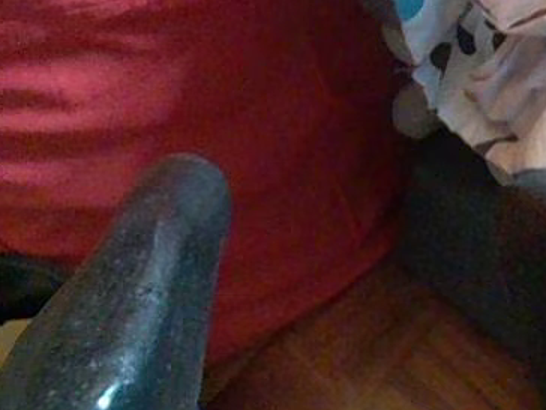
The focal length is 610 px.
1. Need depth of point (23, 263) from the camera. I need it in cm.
Point (23, 263) sits about 30.2 centimeters away.
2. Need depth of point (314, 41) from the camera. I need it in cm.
Point (314, 41) sits about 31.4 centimeters away.
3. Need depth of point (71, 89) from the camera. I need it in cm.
Point (71, 89) sits about 23.1 centimeters away.
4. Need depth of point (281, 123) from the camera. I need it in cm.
Point (281, 123) sits about 33.7 centimeters away.
